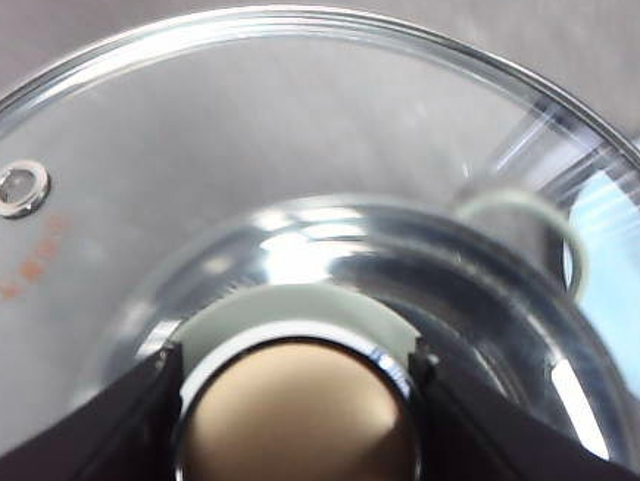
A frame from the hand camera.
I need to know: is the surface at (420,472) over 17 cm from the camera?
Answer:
no
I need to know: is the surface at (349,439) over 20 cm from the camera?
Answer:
no
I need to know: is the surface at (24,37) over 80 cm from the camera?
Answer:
no
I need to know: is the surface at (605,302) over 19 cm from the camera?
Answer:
yes
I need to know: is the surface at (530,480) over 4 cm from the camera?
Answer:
yes
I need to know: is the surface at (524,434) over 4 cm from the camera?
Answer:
yes
